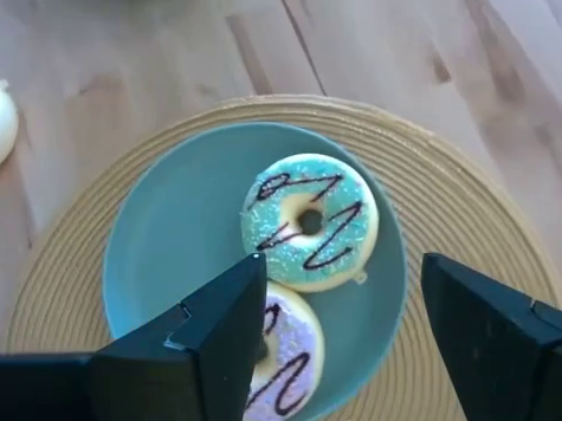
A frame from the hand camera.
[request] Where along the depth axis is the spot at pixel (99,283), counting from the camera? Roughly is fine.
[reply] 0.27 m
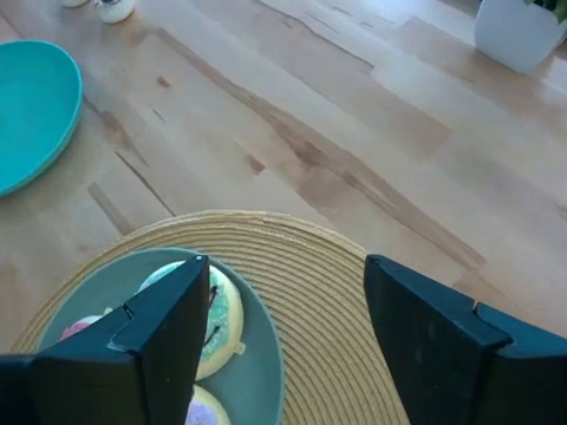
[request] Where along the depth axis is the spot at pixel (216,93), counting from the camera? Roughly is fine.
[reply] 0.38 m
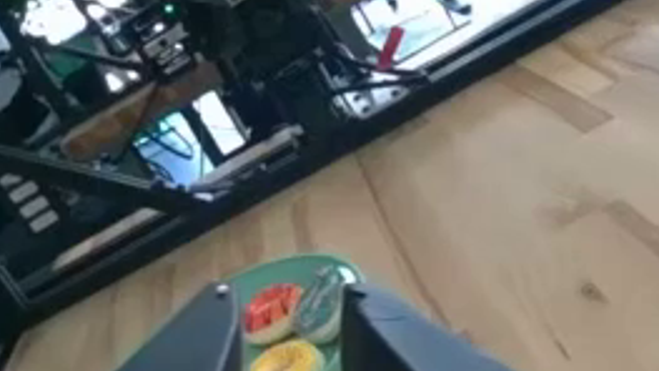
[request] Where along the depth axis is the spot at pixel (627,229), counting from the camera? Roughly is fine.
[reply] 0.45 m
